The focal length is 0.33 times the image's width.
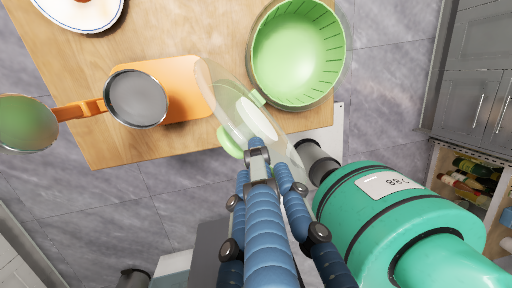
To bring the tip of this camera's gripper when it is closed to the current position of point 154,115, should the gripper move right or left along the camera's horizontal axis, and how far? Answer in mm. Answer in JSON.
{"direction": "left", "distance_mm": 204}

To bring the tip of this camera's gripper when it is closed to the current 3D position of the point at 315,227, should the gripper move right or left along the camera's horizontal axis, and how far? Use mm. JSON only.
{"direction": "right", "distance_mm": 32}

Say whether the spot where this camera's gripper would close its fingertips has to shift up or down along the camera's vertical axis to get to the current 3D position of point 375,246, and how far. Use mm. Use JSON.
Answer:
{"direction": "down", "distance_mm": 200}

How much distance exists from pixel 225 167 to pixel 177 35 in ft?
3.483

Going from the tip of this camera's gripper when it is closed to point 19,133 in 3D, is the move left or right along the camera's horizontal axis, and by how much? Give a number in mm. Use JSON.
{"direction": "left", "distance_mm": 272}

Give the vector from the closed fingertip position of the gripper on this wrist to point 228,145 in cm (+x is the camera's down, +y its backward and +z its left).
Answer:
(-2.2, -10.8, 4.7)

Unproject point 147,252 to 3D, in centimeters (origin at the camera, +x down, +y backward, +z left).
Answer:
(92.1, -157.3, 92.1)

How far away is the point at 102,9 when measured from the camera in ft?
1.334

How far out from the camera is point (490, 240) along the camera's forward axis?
1.368m

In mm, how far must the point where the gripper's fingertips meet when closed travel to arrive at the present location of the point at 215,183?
1343

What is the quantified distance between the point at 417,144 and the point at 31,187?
9.708 ft

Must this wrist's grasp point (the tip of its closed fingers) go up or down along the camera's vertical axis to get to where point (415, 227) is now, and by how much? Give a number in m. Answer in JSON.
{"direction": "down", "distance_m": 0.153}

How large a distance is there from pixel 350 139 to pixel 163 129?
141.6cm

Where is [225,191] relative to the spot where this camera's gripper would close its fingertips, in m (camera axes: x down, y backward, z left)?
(0.357, -1.311, 0.250)

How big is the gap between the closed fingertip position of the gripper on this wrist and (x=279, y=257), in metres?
0.121

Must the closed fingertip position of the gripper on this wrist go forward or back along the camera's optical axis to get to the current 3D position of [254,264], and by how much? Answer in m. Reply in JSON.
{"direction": "back", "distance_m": 0.122}

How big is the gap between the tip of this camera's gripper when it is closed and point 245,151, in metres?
0.046

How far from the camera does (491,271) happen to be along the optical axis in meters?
0.328

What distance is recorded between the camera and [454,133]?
4.136 feet

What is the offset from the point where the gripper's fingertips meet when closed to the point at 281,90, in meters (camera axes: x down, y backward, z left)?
(-0.175, -0.346, -0.066)
